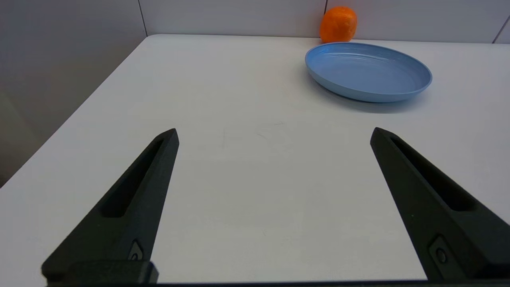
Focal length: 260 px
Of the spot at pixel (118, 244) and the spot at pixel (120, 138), the spot at pixel (118, 244) is higher.
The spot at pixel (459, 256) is 132 mm above the table.
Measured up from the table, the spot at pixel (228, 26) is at 18 mm.
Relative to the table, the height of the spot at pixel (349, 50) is 16 mm.
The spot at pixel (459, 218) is 138 mm above the table.
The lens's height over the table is 199 mm.
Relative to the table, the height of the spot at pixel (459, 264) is 131 mm.
